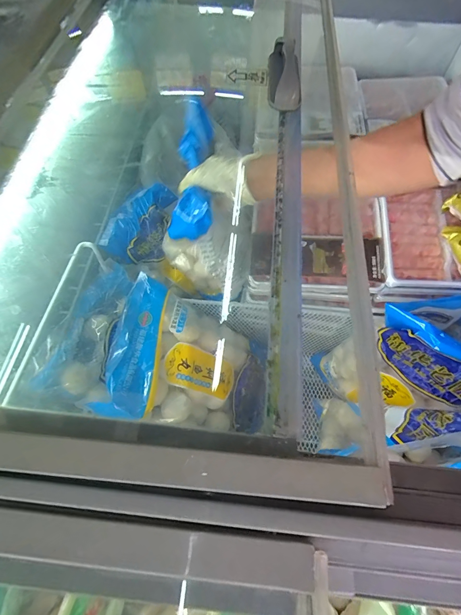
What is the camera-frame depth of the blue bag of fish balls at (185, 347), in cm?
51.7
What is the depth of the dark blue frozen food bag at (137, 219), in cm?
58.0
